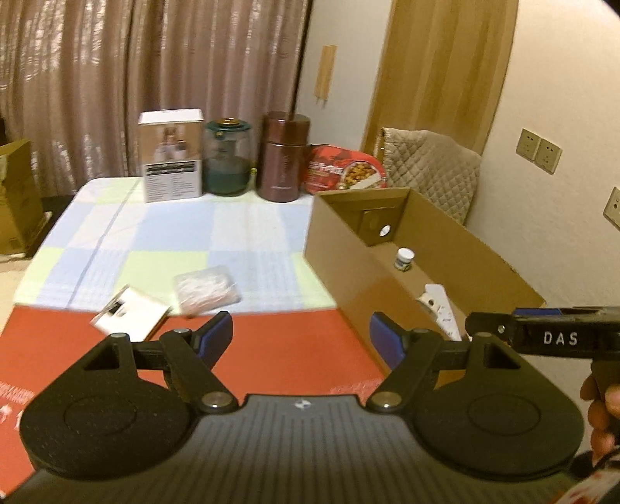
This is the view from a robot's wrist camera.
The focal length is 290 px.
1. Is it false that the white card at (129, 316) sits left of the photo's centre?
no
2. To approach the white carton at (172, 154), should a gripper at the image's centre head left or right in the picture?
left
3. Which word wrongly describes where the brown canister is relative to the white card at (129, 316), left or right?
left
